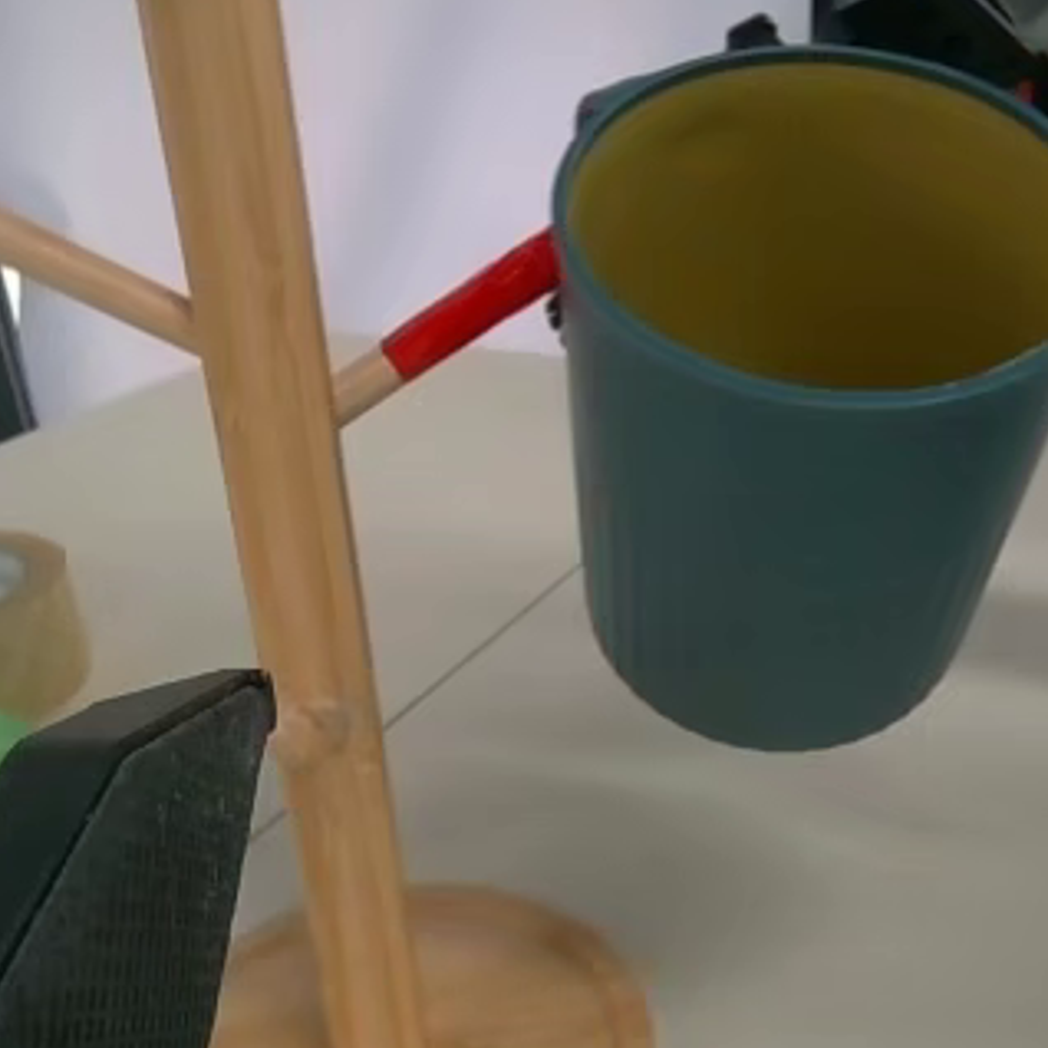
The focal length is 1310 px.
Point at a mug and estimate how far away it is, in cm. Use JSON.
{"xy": [825, 420], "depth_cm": 18.5}
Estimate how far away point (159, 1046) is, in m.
0.077
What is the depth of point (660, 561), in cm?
22.3
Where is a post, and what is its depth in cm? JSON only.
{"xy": [275, 453], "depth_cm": 22.6}
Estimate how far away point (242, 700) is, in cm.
9.5
